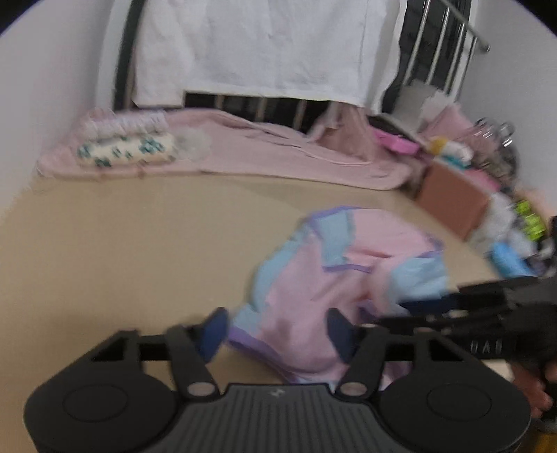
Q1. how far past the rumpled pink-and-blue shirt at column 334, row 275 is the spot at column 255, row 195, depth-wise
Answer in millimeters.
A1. 124 millimeters

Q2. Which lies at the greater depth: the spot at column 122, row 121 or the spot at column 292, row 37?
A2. the spot at column 292, row 37

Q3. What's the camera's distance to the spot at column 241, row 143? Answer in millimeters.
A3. 531 millimeters

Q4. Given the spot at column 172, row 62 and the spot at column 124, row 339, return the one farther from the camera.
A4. the spot at column 172, row 62

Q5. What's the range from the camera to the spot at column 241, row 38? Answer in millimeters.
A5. 476 millimeters

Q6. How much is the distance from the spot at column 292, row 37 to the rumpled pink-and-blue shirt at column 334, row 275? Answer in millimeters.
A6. 639 millimeters

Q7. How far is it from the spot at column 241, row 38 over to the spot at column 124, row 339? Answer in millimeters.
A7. 690 millimeters

